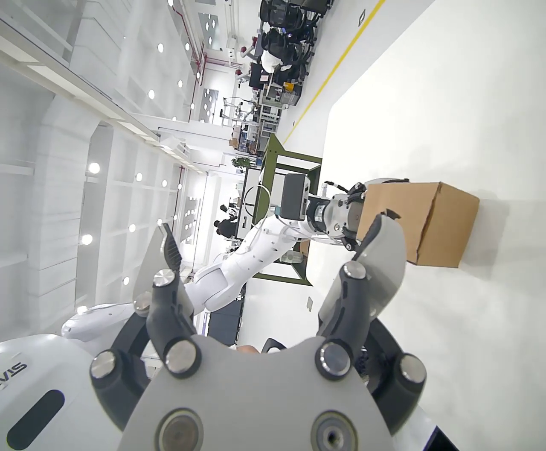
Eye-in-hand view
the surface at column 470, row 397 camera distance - 18.1 cm
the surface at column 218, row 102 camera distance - 552.8 cm
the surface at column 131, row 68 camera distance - 388.2 cm
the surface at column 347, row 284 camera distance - 7.7 cm
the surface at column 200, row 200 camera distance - 614.1 cm
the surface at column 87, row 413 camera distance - 21.0 cm
